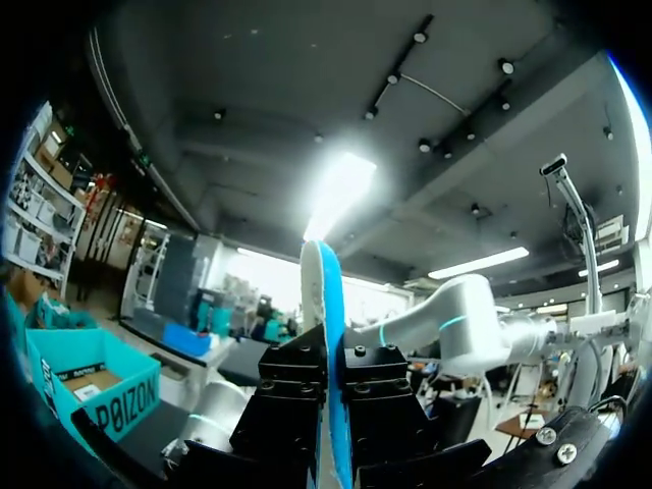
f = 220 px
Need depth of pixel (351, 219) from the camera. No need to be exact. 10 ft
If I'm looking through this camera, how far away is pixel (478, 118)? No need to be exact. 4 ft
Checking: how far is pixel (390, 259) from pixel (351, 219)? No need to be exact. 5 ft
